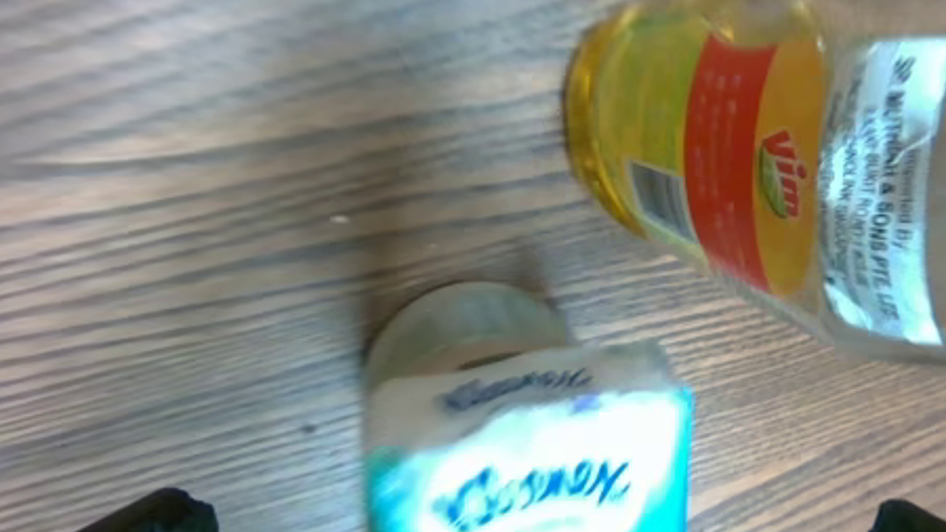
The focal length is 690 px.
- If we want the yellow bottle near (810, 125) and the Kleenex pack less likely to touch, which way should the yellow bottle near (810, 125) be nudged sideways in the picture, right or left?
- Right
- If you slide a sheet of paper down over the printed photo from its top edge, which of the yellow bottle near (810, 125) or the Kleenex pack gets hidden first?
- The yellow bottle
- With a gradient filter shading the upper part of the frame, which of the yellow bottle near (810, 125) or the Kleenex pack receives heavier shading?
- The yellow bottle
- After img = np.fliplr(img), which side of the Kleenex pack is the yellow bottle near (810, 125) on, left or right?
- Left
